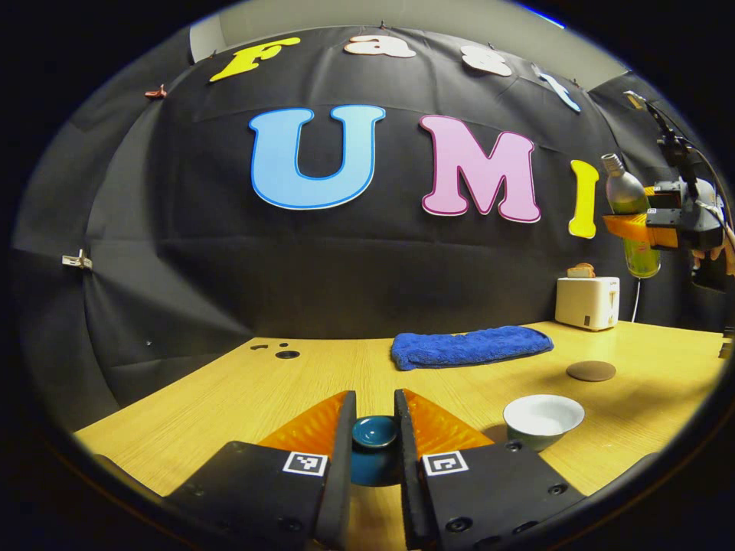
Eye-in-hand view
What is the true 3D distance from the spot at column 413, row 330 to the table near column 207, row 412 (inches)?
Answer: Approx. 19.7 inches
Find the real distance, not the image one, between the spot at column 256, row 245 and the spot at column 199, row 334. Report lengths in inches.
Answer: Approx. 12.3 inches
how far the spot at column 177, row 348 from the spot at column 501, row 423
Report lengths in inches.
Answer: Approx. 28.0 inches
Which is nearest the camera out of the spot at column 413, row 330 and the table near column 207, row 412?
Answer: The table near column 207, row 412
